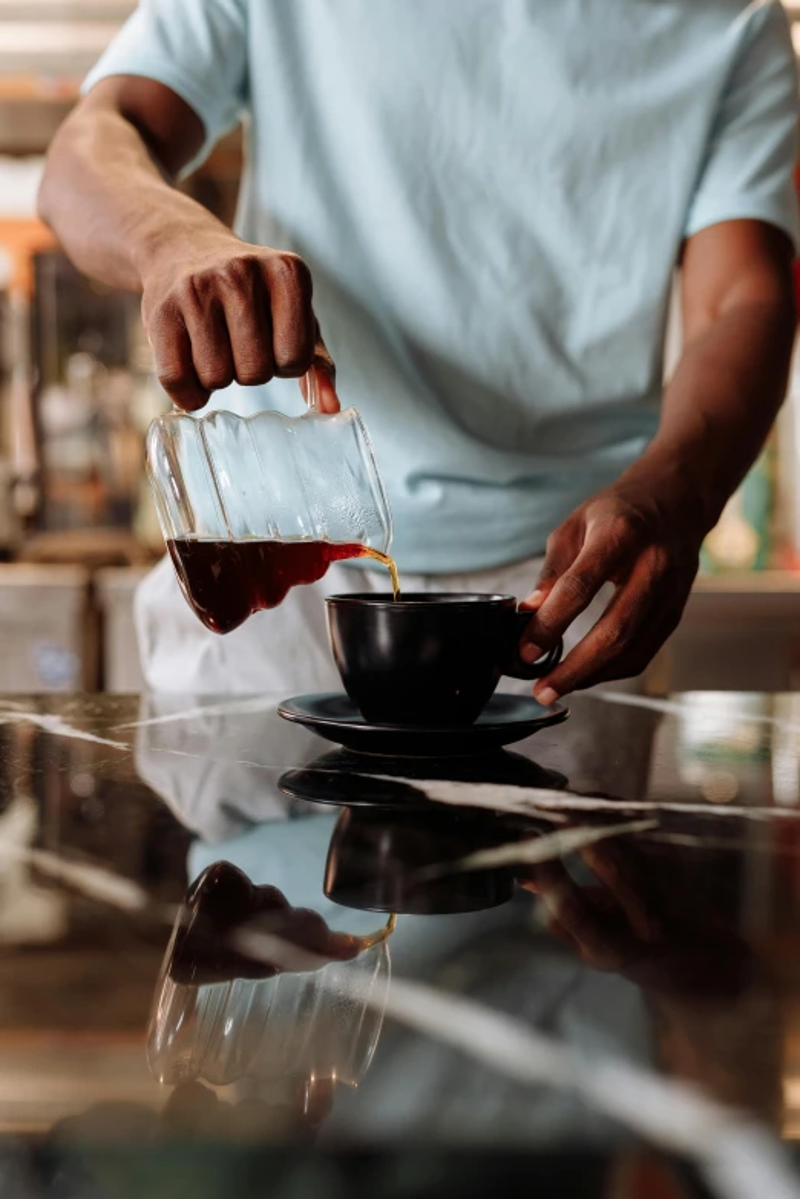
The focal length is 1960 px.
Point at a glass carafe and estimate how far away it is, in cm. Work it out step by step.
Location: (264, 503)
Edge pixels: (163, 527), (377, 475)
Size in the image = √((377 − 163)² + (527 − 475)²) = 220 px
Real size ≈ 12.4 cm
Depth = focal length × real size / size in the image = 1960 × 12.4 / 220 = 110.5 cm
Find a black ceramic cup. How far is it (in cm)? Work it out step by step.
Location: (428, 654)
Edge pixels: (336, 654), (560, 654)
Size in the image = 560 − 336 = 224 px
Real size ≈ 11.3 cm
Depth = focal length × real size / size in the image = 1960 × 11.3 / 224 = 98.9 cm
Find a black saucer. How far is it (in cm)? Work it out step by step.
Location: (416, 738)
Edge pixels: (278, 711), (560, 723)
Size in the image = √((560 − 278)² + (723 − 711)²) = 282 px
Real size ≈ 14.5 cm
Depth = focal length × real size / size in the image = 1960 × 14.5 / 282 = 100.8 cm
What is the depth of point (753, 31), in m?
1.481
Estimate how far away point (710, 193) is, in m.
1.470
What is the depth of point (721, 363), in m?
1.362
